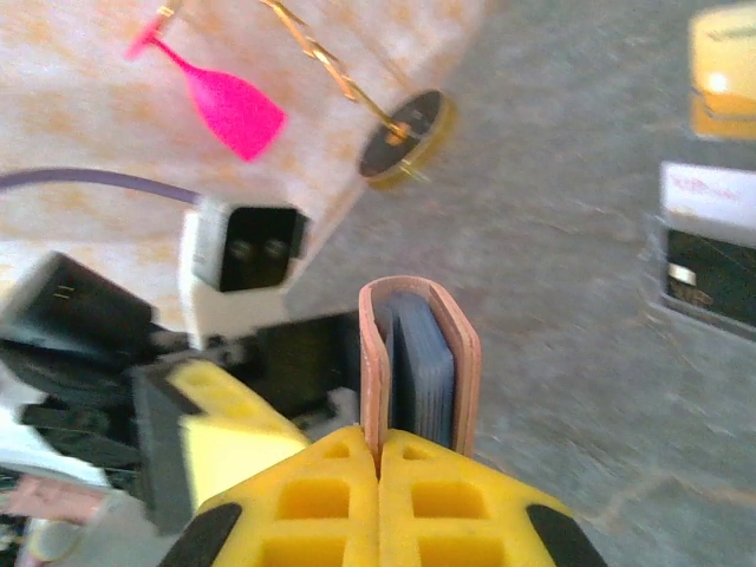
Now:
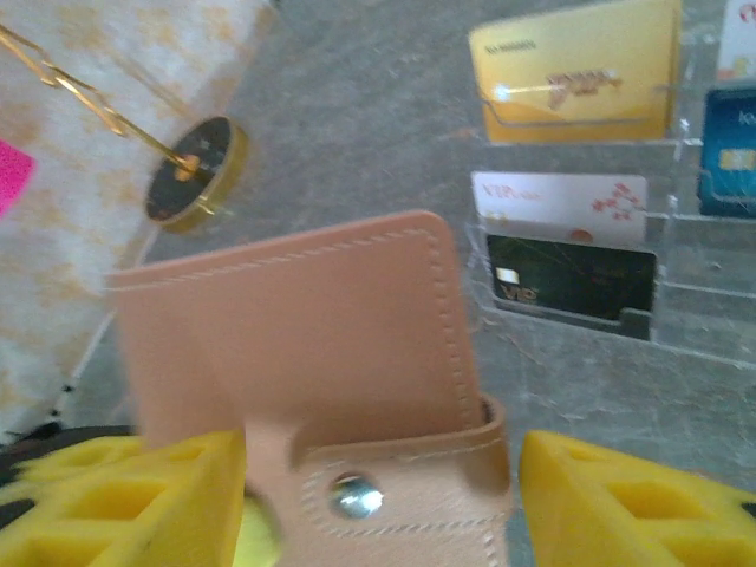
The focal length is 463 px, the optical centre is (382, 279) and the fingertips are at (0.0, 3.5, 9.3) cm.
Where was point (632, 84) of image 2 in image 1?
out of view
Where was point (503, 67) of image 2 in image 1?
[726, 55]
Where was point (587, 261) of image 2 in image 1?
out of view
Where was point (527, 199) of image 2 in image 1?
[721, 196]
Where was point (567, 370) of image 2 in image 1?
[726, 382]
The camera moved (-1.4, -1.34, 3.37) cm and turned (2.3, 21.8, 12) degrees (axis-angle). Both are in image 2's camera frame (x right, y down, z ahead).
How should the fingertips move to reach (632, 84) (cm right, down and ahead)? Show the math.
In image 1: out of view, so can't triangulate
Estimated depth ≈ 20.0 cm
Right of the camera = (x − centre x) × depth ÷ focal length = (632 − 382) × 20.0 ÷ 463 = 10.8 cm
Down from the camera = (y − centre y) × depth ÷ focal length = (84 − 279) × 20.0 ÷ 463 = -8.4 cm
Offset = (right, down, depth) − fingertips = (10.8, -8.4, 20.0) − (0.0, 3.5, 9.3) = (10.8, -11.9, 10.7) cm
Between the fingers? no
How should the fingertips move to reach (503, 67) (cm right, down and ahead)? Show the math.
In image 1: (726, 55)
Lens distortion: small
With the camera's turn undone = (726, 55) rotated by (-2.3, -21.8, -12) degrees = (462, 71)
Shift in x = 462 − 503 = -41 px
Pixels from centre = 462 − 382 = 80 px
Depth = (focal length × move right − pixels from centre × move ahead) ÷ shift = (463 × (-1.4) − 80 × 3.37) ÷ (-41) = (-648.2 − 269.6) ÷ (-41) = -917.8 ÷ (-41) = 22.4 cm
Right of the camera = (x − centre x) × depth ÷ focal length = (503 − 382) × 22.4 ÷ 463 = 5.9 cm
Down from the camera = (y − centre y) × depth ÷ focal length = (67 − 279) × 22.4 ÷ 463 = -10.3 cm
Offset = (right, down, depth) − fingertips = (5.9, -10.3, 22.4) − (0.0, 3.5, 9.3) = (5.9, -13.8, 13.1) cm
Between the fingers? no
